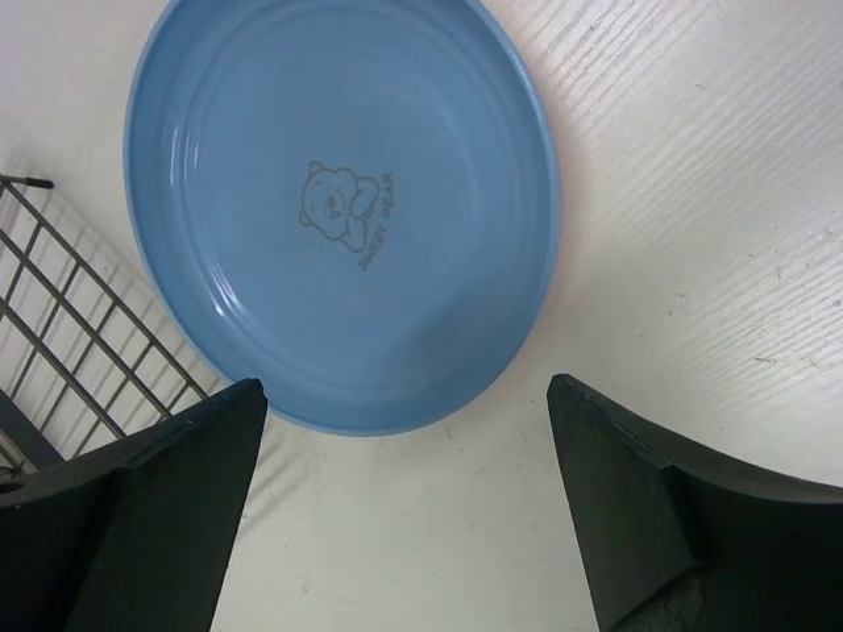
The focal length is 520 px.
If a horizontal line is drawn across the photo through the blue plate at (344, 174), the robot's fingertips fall below it.
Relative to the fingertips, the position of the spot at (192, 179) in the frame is higher.
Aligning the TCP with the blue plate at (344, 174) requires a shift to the left.
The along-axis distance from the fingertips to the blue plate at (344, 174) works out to 11 centimeters.
